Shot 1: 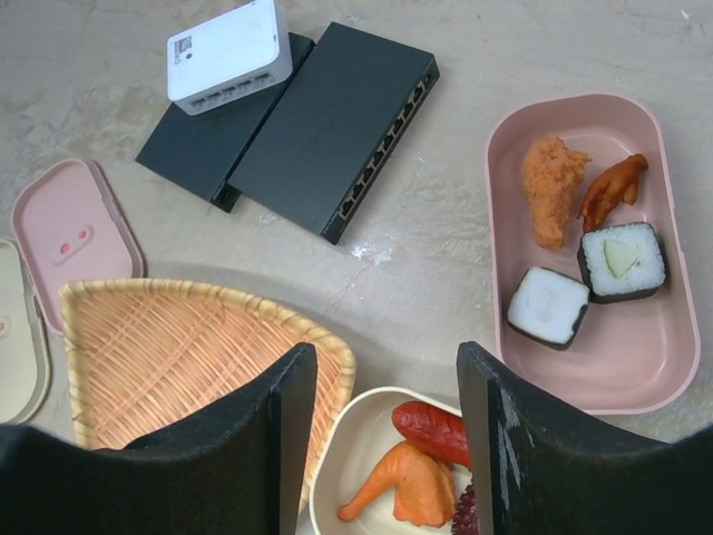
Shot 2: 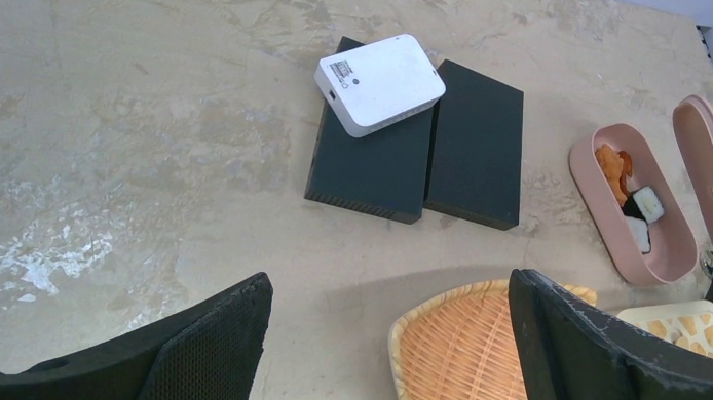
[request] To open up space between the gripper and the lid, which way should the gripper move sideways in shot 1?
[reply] right
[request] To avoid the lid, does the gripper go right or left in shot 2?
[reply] left
